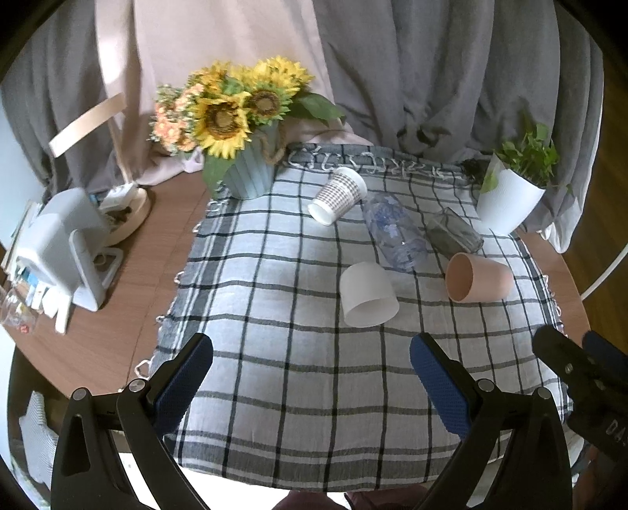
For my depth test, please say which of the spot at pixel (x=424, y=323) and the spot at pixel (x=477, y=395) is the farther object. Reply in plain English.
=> For the spot at pixel (x=424, y=323) versus the spot at pixel (x=477, y=395), the deeper object is the spot at pixel (x=424, y=323).
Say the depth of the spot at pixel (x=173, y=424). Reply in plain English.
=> The z-distance from the camera to the spot at pixel (x=173, y=424) is 0.062 metres.
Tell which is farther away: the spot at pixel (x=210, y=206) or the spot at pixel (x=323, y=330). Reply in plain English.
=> Ranking the spot at pixel (x=210, y=206) and the spot at pixel (x=323, y=330) by depth, the farther comes out as the spot at pixel (x=210, y=206).
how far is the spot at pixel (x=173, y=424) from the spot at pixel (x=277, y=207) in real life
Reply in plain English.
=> The direct distance between the spot at pixel (x=277, y=207) and the spot at pixel (x=173, y=424) works out to 0.422 metres.
